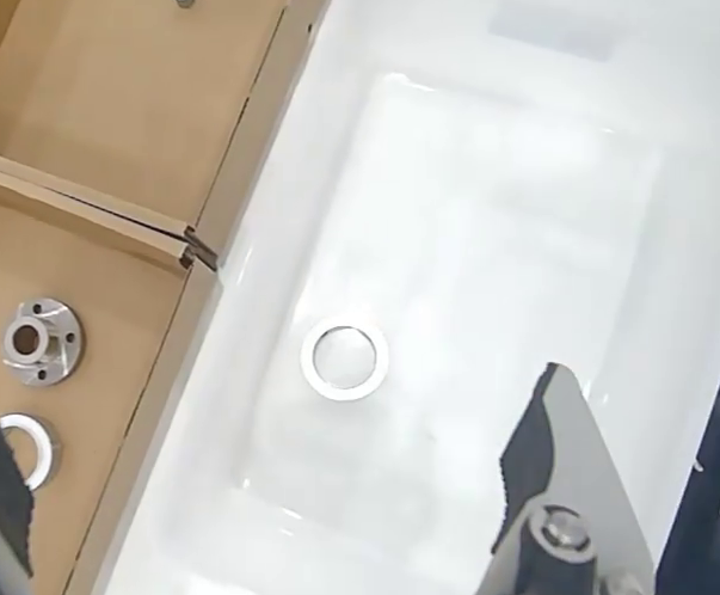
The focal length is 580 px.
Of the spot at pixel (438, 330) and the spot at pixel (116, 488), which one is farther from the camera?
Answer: spot at pixel (438, 330)
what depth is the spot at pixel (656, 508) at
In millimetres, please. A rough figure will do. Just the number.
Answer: 317
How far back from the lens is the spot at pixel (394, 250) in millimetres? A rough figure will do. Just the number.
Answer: 349
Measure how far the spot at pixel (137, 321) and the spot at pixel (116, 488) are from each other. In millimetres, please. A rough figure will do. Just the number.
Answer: 102
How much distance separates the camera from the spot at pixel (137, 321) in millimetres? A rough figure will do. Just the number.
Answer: 336
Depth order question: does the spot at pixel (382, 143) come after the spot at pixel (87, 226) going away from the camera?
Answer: yes
